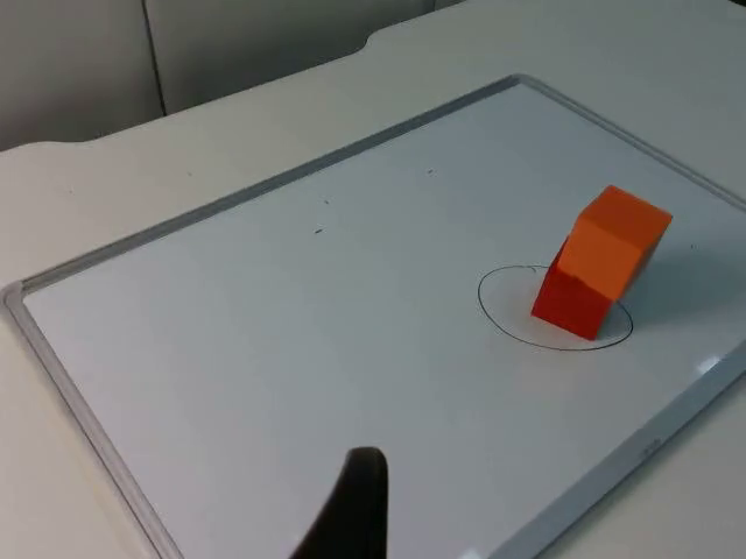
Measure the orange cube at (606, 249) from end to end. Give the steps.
True size ~ 6.9 cm
Edge pixels: (587, 284), (637, 197)
Apparent size = sqrt((637 - 587)**2 + (284 - 197)**2) = 100 px
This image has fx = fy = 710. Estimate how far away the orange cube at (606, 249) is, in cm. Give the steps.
Distance from the camera = focal length * true size / apparent size = 710 * 6.9 / 100 = 49.0 cm
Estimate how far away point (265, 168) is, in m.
0.685
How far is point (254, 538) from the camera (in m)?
0.419
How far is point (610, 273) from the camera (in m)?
0.492
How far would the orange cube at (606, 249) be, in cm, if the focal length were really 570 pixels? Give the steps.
Distance from the camera = focal length * true size / apparent size = 570 * 6.9 / 100 = 39.3 cm
